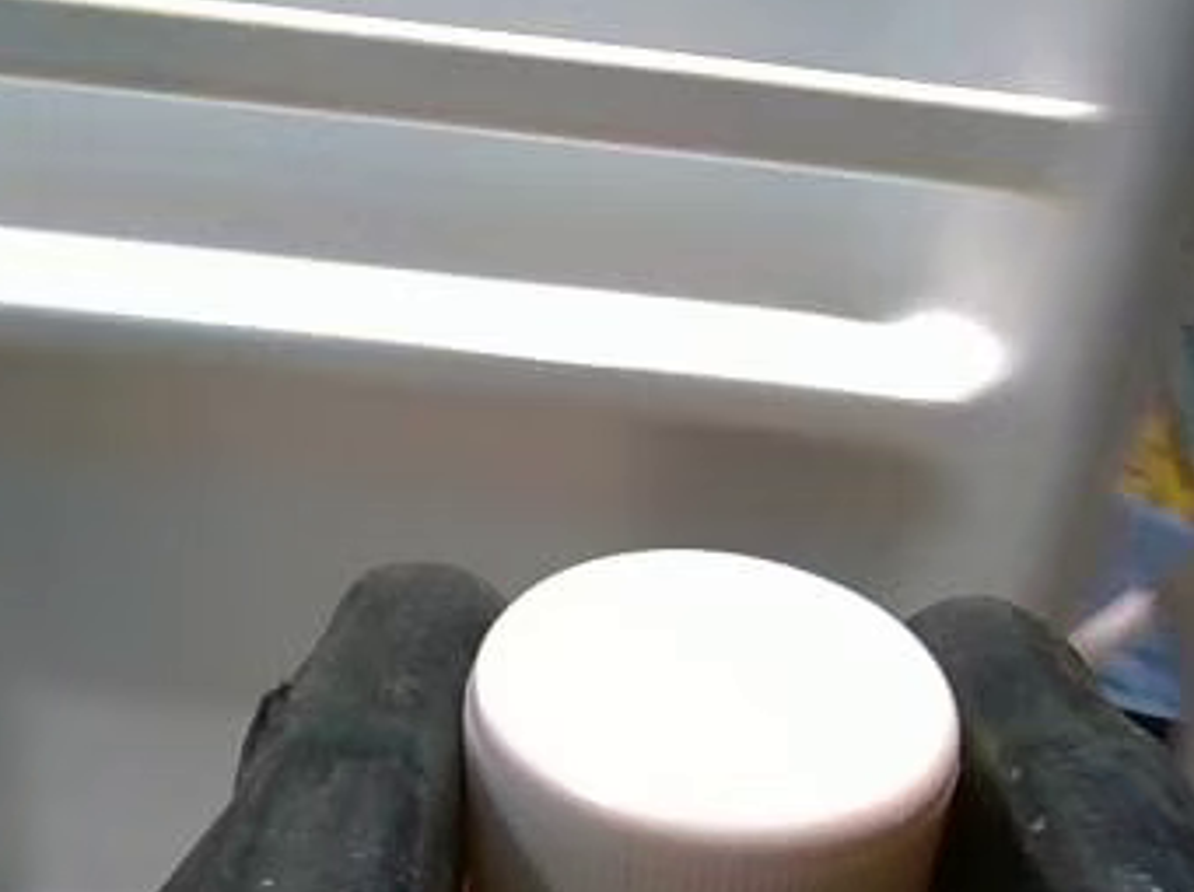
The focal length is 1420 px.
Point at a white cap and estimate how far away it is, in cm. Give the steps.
Location: (716, 743)
Edge pixels: (469, 756), (928, 871)
Apparent size = sqrt((928 - 469)**2 + (871 - 756)**2) = 473 px
Physical size ~ 2.5 cm
Distance from the camera = focal length * physical size / apparent size = 1420 * 2.5 / 473 = 7.5 cm
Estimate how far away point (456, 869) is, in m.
0.073
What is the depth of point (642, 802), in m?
0.071
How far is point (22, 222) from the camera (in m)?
0.237
